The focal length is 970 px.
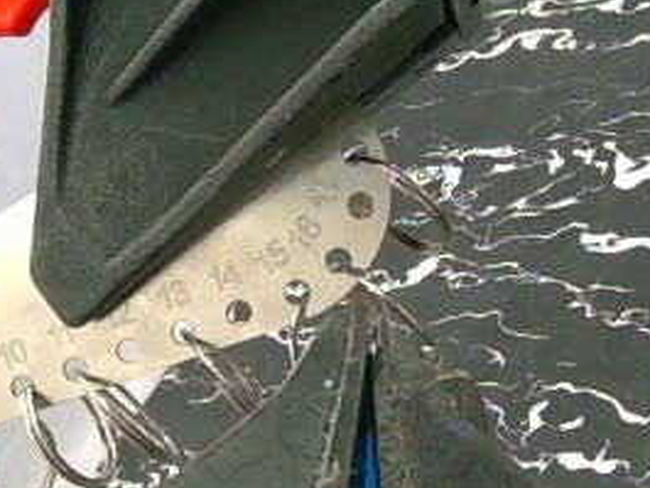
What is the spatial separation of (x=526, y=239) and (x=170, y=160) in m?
0.414

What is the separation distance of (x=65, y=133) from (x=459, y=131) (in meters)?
0.531

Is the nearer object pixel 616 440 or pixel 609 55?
pixel 616 440

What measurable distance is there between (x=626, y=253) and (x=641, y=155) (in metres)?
0.076

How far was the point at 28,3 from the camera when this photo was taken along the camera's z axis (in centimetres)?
16.1

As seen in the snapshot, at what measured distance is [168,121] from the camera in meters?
0.149

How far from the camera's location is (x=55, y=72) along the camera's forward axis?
0.150 meters

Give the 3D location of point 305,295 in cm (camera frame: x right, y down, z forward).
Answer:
(-0.3, 0.8, 15.7)

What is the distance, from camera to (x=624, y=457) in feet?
1.319

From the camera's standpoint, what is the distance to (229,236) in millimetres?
154

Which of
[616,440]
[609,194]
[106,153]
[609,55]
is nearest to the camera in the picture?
[106,153]

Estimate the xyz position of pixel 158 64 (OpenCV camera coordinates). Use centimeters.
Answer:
(-2.5, -2.7, 14.8)

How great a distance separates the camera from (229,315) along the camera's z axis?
0.521 ft

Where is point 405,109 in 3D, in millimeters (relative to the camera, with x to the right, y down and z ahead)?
(62, -103, 731)

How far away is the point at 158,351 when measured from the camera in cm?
16.0

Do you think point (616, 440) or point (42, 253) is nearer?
point (42, 253)

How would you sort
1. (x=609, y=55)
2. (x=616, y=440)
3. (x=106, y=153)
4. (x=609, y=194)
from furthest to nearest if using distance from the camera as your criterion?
(x=609, y=55) > (x=609, y=194) > (x=616, y=440) > (x=106, y=153)

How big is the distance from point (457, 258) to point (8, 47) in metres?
0.319

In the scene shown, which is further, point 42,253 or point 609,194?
point 609,194

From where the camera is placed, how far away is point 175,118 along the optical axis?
0.148m

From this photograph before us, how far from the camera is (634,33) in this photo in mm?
620

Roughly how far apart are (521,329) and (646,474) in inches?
4.68

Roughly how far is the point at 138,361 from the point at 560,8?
60.9 centimetres
